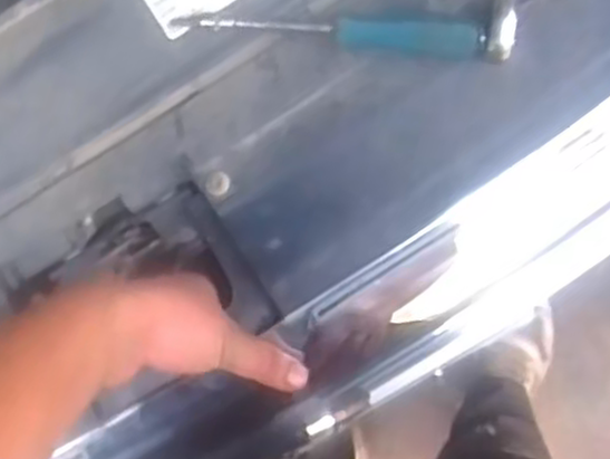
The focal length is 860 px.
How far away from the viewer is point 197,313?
49.8 cm

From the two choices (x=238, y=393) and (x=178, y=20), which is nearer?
(x=178, y=20)

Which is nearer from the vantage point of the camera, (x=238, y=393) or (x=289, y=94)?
(x=289, y=94)

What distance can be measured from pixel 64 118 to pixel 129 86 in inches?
1.69

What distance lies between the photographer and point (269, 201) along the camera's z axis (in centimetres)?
50.9

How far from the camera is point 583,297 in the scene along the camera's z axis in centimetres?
122.4

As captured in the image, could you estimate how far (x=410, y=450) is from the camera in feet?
4.336

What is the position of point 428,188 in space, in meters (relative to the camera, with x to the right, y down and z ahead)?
(0.073, -0.024, 0.501)

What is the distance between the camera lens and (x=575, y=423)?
126.7 centimetres

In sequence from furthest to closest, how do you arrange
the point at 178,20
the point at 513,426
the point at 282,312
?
the point at 513,426, the point at 282,312, the point at 178,20

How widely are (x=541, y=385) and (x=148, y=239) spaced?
849mm

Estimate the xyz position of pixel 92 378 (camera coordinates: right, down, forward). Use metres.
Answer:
(-0.108, 0.075, 0.443)

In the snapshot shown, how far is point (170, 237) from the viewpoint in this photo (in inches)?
21.33

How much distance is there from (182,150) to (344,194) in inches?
3.84

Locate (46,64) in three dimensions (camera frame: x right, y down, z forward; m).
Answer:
(-0.145, -0.093, 0.485)

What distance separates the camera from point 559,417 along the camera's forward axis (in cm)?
126.5

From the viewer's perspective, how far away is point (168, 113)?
503 millimetres

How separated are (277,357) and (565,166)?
374 millimetres

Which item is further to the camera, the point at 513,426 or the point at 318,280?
the point at 513,426

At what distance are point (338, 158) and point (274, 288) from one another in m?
0.089

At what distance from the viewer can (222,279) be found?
541mm

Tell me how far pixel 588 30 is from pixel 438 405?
900 mm

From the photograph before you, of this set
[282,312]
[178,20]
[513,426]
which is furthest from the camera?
[513,426]
